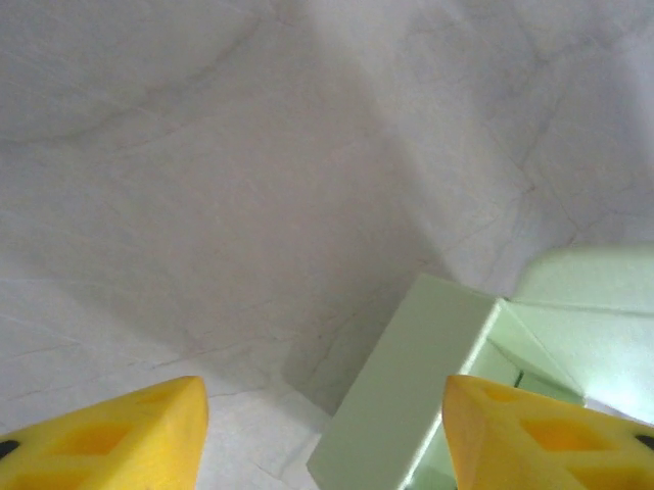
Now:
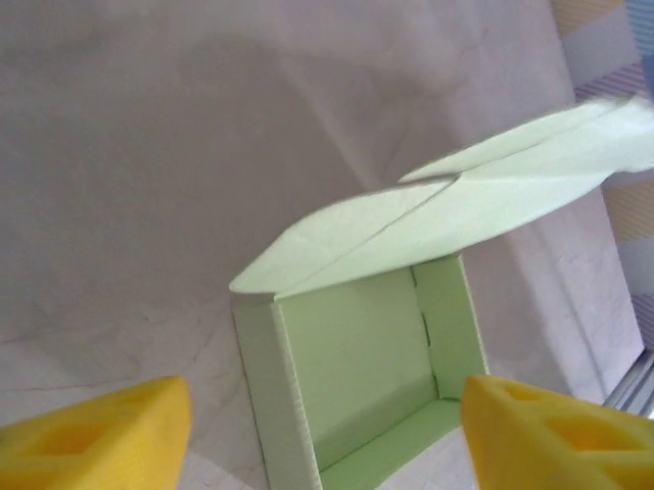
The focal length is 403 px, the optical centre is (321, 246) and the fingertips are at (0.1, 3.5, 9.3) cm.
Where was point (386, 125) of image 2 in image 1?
[537, 98]
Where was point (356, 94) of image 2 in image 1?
[504, 62]
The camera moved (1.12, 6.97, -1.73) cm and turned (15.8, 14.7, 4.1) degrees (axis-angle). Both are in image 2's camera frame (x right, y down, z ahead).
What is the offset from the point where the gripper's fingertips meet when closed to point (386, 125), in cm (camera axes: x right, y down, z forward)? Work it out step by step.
Same point in image 1: (537, 98)
Lens distortion: small
Corrected for the turn = (537, 98) rotated by (-15.8, -14.7, -4.1) degrees = (403, 214)
Parallax in y = 214 - 125 = 89 px
Pixels from centre = 214 - 246 = -32 px
Depth = (focal length · move down - pixels from centre · move ahead) / parallax = (403 · 6.97 - (-32) · (-1.73)) / 89 = (2808.91 - 55.36) / 89 = 2753.55 / 89 = 30.9 cm
Right of the camera ≈ 5.1 cm
Down from the camera ≈ -9.4 cm
From the fingertips = (right, down, depth) - fingertips = (5.1, -9.4, 30.9) - (0.1, 3.5, 9.3) = (5.0, -12.9, 21.6) cm
Between the fingers? no
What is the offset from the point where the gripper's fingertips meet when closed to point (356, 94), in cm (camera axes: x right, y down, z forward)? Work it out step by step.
Same point in image 1: (504, 62)
Lens distortion: small
Corrected for the turn = (504, 62) rotated by (-15.8, -14.7, -4.1) degrees = (373, 185)
Parallax in y = 185 - 94 = 91 px
Pixels from centre = 185 - 246 = -61 px
Depth = (focal length · move down - pixels from centre · move ahead) / parallax = (403 · 6.97 - (-61) · (-1.73)) / 91 = (2808.91 - 105.53) / 91 = 2703.38 / 91 = 29.7 cm
Right of the camera = (x - centre x) · depth / focal length = (356 - 321) · 29.7 / 403 = 2.6 cm
Down from the camera = (y - centre y) · depth / focal length = (94 - 246) · 29.7 / 403 = -11.2 cm
From the fingertips = (right, down, depth) - fingertips = (2.6, -11.2, 29.7) - (0.1, 3.5, 9.3) = (2.5, -14.7, 20.4) cm
Between the fingers? no
